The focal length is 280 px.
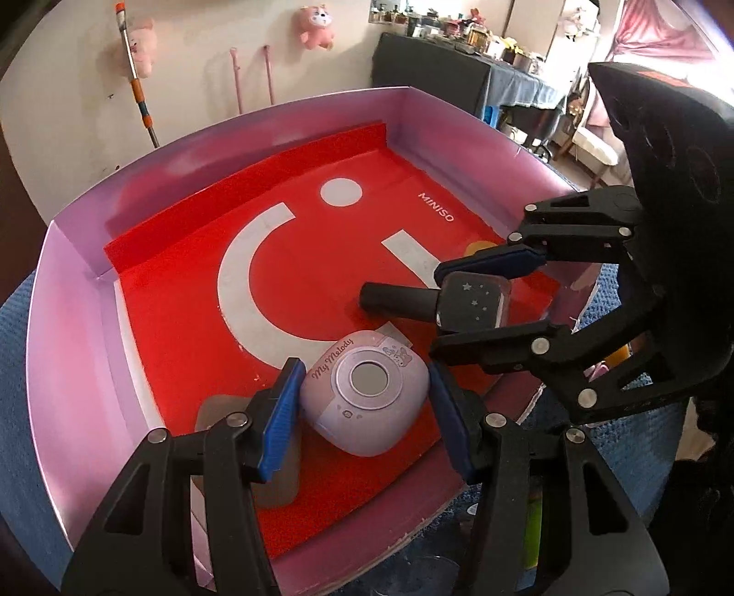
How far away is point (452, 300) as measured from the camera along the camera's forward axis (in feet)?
0.419

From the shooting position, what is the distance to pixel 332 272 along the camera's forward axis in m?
0.171

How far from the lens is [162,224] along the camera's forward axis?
153mm

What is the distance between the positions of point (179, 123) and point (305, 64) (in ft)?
2.037

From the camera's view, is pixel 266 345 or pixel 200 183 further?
pixel 200 183

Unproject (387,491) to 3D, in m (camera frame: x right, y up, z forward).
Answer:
(0.011, -0.089, 0.104)

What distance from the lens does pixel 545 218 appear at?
0.438ft

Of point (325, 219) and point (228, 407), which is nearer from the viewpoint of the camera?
point (228, 407)

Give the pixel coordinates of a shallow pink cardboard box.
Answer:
[83, 294]

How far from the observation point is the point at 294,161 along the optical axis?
0.199m

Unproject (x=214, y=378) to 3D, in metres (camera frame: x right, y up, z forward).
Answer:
(-0.078, -0.045, 0.127)

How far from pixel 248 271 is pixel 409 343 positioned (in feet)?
0.344

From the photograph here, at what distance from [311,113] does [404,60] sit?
1.312 meters

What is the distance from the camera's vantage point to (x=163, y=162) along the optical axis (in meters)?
0.135

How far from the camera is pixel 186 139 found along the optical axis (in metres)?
0.137

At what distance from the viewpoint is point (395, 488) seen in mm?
104

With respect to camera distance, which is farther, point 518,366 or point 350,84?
point 350,84

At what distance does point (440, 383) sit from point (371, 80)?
65.16 inches
